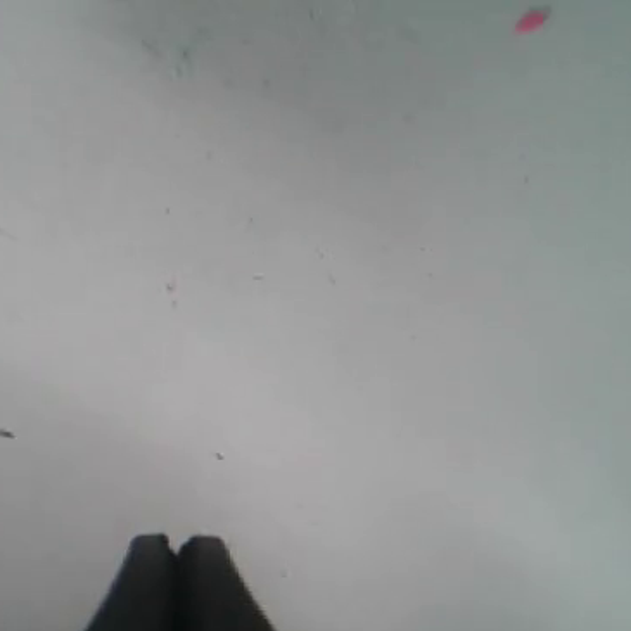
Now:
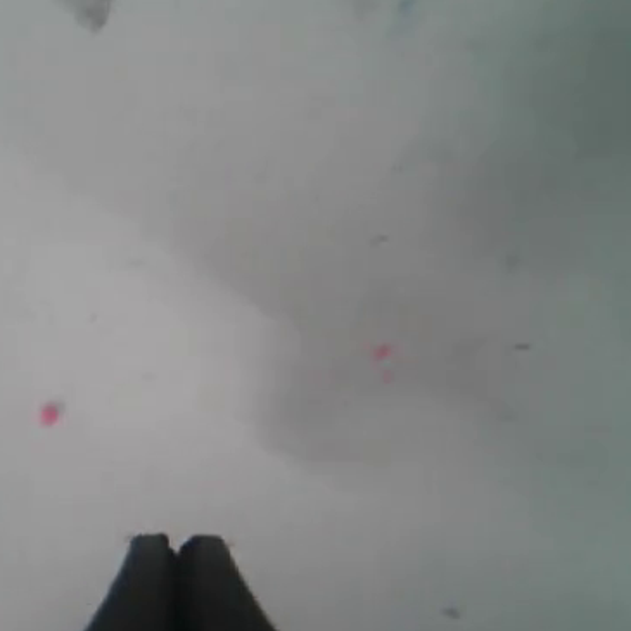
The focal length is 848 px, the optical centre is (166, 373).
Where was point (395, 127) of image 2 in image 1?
[150, 145]
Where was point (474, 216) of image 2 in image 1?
[204, 203]
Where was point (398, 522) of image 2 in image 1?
[174, 407]
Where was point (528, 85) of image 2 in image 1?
[228, 119]
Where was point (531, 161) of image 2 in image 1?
[235, 167]
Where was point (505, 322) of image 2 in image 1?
[228, 270]
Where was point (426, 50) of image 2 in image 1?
[165, 96]
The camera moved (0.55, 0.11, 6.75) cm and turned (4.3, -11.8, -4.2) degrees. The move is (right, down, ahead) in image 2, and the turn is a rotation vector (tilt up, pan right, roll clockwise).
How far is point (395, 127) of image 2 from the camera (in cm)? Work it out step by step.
Same point in image 1: (150, 145)
Lens distortion: small
With the camera's turn undone = (150, 145) rotated by (-4.3, 11.8, 4.2) degrees = (340, 214)
Disparity in y = 214 - 127 = 87 px
Pixels from centre = 214 - 373 = -159 px
Depth = (focal length * move down - pixels from centre * move ahead) / disparity = (848 * 0.11 - (-159) * 6.75) / 87 = (93.28 - (-1073.25)) / 87 = 1166.53 / 87 = 13.4 cm
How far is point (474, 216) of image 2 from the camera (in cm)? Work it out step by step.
Same point in image 1: (204, 203)
Lens distortion: small
With the camera's turn undone = (204, 203) rotated by (-4.3, 11.8, 4.2) degrees = (392, 274)
Disparity in x = 392 - 474 = -82 px
Pixels from centre = 392 - 166 = 226 px
Depth = (focal length * move right - pixels from centre * move ahead) / disparity = (848 * 0.55 - 226 * 6.75) / (-82) = (466.4 - 1525.5) / (-82) = -1059.1 / (-82) = 12.9 cm
